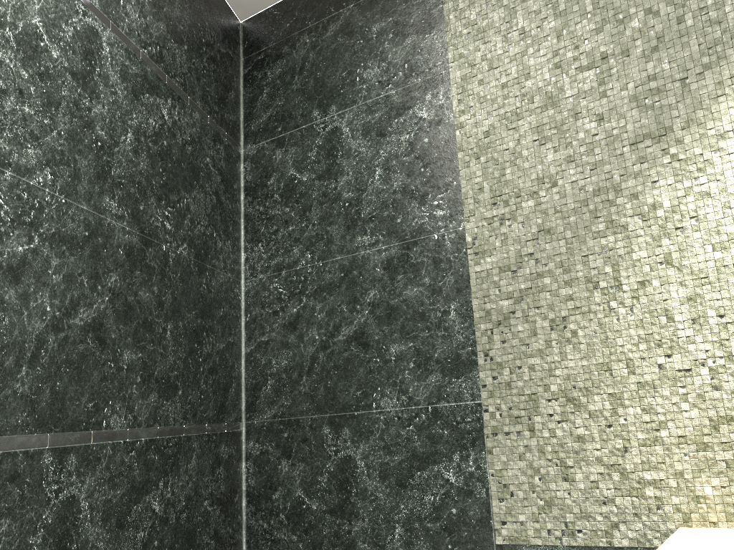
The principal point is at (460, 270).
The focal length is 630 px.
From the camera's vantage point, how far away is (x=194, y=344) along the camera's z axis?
2068 mm

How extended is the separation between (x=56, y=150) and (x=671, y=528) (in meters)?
1.75

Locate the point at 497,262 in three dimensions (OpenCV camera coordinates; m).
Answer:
(0.11, -0.02, 1.92)

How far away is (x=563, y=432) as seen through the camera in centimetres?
174

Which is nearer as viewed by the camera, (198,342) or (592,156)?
(592,156)

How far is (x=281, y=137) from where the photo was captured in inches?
99.0

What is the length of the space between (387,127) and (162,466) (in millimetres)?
1307

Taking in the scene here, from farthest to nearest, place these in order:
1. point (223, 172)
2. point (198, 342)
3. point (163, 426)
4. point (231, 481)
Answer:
1. point (223, 172)
2. point (231, 481)
3. point (198, 342)
4. point (163, 426)

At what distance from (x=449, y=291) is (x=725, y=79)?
996 millimetres

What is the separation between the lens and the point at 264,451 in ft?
7.57

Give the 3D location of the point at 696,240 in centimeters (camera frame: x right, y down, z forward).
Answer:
(61, -8, 163)

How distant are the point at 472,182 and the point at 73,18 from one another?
1.16 meters

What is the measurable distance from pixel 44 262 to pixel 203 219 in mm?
828

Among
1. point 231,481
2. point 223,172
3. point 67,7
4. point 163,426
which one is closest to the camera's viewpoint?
point 67,7

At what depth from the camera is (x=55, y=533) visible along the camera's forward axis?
1.37 meters

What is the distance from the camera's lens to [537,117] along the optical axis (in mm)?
1924

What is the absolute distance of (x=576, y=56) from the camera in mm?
1887

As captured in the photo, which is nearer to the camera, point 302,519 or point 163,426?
point 163,426

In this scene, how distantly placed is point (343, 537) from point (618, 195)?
1408 mm

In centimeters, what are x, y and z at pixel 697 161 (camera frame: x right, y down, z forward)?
(63, -29, 166)

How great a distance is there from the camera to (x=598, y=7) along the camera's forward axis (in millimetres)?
1874

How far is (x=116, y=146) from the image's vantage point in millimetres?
1732

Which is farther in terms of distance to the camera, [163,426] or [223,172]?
[223,172]
